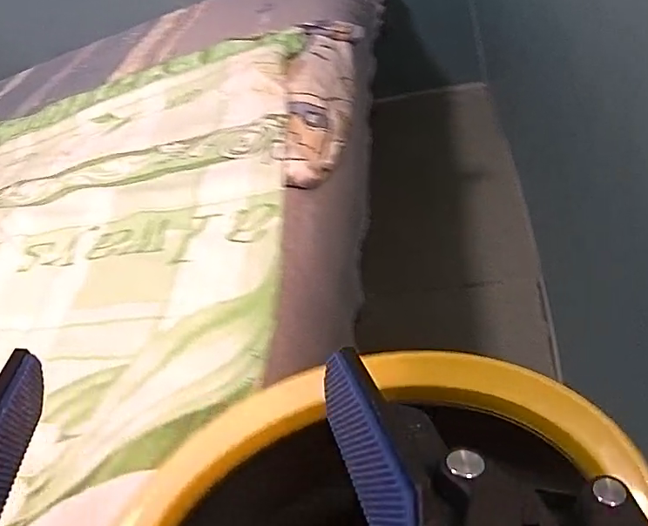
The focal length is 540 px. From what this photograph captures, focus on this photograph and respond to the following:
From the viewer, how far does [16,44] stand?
5.591ft

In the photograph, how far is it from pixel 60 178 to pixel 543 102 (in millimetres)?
795

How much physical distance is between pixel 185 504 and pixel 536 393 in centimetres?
18.9

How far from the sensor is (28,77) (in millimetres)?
1592

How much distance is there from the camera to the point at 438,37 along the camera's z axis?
1572 mm

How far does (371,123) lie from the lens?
1639 mm

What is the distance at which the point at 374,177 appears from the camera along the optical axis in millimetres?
1424

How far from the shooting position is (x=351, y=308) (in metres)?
0.651

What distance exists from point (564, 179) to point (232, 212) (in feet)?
1.665

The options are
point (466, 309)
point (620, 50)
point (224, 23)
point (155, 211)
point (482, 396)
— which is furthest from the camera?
point (224, 23)

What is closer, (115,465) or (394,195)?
(115,465)

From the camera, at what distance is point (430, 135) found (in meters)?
1.510

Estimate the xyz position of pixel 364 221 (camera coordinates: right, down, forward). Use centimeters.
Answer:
(6.0, -6.0, 78.8)

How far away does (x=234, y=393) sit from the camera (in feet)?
1.305

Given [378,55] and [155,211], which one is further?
[378,55]

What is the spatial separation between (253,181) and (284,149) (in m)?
0.063

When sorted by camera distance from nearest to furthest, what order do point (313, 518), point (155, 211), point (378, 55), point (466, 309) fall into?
point (313, 518) < point (155, 211) < point (466, 309) < point (378, 55)

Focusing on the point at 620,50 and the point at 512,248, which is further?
the point at 512,248

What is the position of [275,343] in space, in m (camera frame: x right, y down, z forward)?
(-0.039, 0.067, 0.442)

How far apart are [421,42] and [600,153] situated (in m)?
1.199

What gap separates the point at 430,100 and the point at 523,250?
0.763 meters

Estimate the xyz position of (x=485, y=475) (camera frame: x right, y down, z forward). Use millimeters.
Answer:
(31, 38, 89)

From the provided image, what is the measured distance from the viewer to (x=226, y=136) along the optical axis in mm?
698
